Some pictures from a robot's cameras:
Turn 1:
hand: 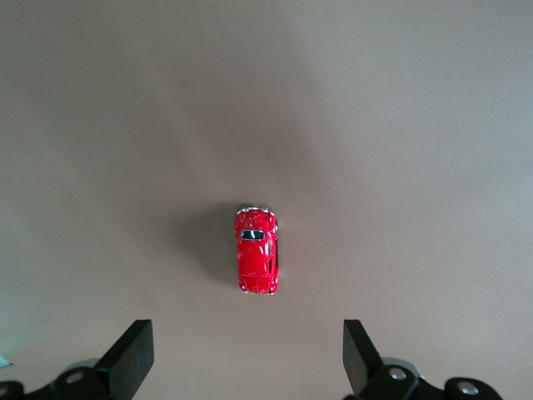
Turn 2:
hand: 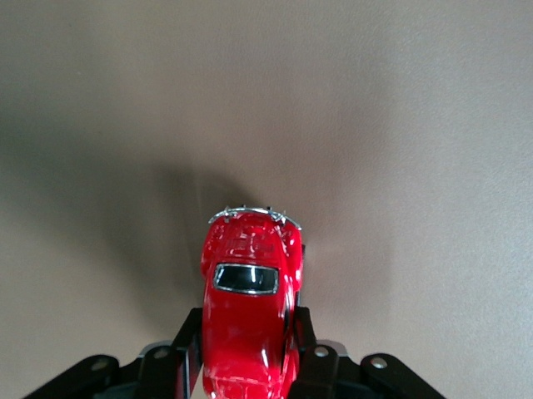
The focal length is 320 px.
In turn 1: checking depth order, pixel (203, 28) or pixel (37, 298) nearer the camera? pixel (203, 28)
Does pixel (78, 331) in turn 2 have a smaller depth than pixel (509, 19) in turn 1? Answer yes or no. yes
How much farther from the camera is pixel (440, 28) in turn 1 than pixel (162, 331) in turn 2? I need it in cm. 8.5 cm
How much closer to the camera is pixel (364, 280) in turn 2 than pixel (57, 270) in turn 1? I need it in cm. 27.8 cm
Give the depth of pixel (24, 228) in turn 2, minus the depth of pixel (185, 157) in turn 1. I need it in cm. -16.3 cm
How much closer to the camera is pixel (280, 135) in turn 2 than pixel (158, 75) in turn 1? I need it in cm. 17.5 cm
